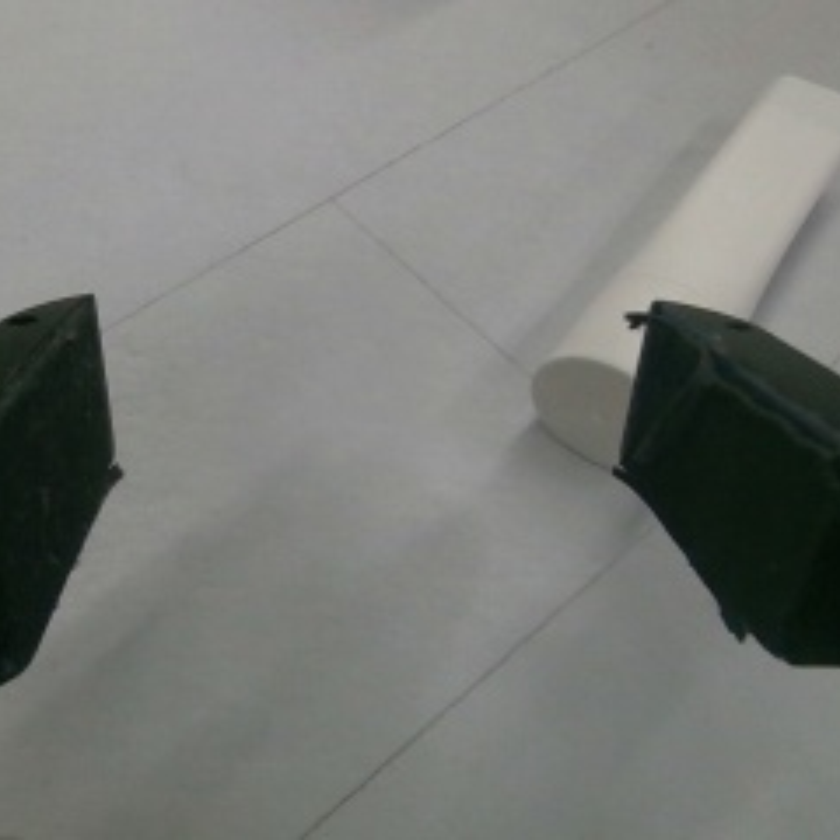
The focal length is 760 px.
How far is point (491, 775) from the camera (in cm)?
10.7
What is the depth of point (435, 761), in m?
0.109
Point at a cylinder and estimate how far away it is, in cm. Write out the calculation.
Position in the image: (712, 229)
Edge pixels: (656, 227), (753, 307)
Apparent size = sqrt((753 - 656)**2 + (307 - 227)**2) = 126 px
Real size ~ 2.1 cm
Distance = focal length * real size / apparent size = 760 * 2.1 / 126 = 12.7 cm
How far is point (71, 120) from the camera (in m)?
0.182
